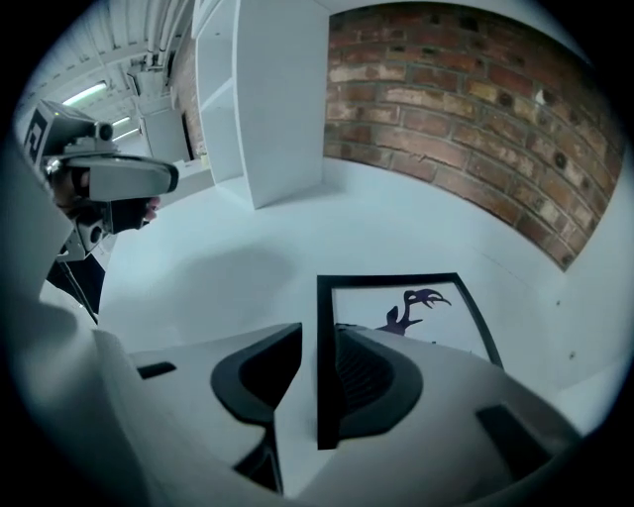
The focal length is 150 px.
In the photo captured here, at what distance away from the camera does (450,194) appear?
0.229 m

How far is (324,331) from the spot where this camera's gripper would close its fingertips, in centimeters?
3.7

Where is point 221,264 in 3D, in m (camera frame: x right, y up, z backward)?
(-0.131, -0.022, -0.189)

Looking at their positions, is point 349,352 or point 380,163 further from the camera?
point 380,163

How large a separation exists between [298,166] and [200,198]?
11.73 inches

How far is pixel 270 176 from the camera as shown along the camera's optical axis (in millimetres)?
294

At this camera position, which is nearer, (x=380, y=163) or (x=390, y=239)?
(x=390, y=239)

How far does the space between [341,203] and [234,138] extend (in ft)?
1.355

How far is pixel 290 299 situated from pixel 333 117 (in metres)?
0.510

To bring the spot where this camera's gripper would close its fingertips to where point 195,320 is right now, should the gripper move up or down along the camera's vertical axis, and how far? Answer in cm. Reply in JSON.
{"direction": "down", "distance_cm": 2.5}

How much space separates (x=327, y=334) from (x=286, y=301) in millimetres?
55

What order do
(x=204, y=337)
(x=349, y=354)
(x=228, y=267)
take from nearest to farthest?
(x=349, y=354), (x=204, y=337), (x=228, y=267)

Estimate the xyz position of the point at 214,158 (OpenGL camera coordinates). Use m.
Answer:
(-0.316, 0.284, -0.376)

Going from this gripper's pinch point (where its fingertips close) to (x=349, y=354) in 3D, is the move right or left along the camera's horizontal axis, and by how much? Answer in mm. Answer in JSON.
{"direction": "right", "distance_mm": 29}

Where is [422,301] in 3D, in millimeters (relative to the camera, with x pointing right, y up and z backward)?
(125, -61, -147)

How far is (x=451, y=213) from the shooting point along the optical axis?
0.236 meters

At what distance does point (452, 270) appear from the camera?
7.10 inches

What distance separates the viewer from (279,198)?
1.117 ft

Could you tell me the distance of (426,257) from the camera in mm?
203

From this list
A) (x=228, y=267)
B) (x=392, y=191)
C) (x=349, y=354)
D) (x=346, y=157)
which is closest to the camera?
(x=349, y=354)

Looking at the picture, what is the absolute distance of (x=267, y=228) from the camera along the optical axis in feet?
0.829

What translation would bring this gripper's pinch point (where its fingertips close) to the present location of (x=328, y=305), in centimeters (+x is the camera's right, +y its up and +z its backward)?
(2.1, -0.5, -4.3)

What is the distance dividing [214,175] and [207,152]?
0.251 feet

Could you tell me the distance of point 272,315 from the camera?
0.470ft

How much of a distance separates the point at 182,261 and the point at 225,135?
419mm

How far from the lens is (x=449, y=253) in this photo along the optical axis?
0.699ft

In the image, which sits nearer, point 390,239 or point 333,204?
point 390,239
